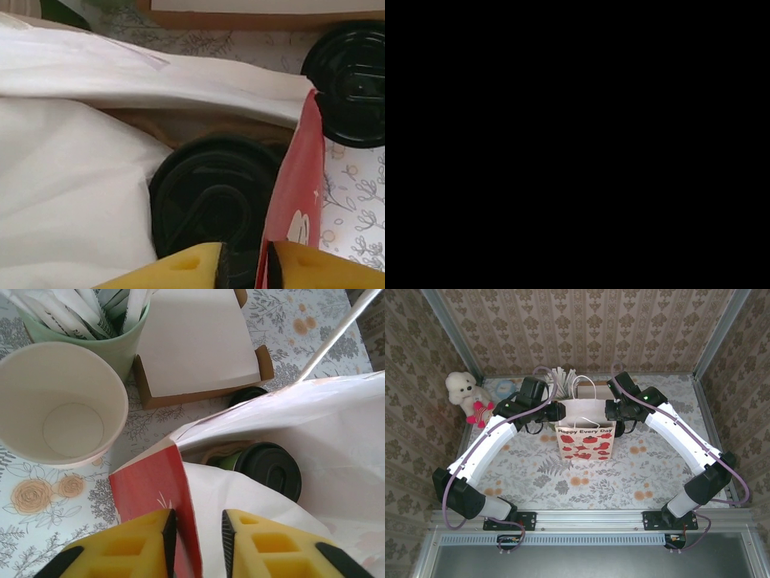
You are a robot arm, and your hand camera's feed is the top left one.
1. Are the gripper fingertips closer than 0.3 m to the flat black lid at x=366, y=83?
yes
